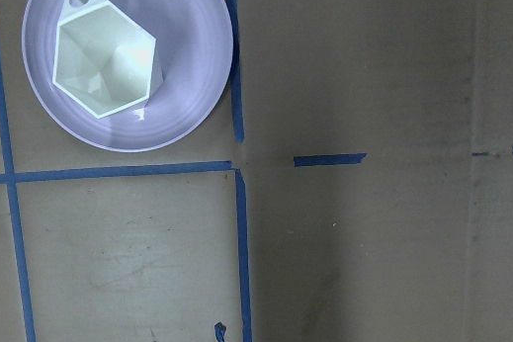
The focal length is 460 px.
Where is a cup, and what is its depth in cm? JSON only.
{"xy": [104, 64], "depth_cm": 45.0}
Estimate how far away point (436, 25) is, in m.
0.446
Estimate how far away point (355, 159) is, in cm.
47.0
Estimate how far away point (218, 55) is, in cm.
44.2
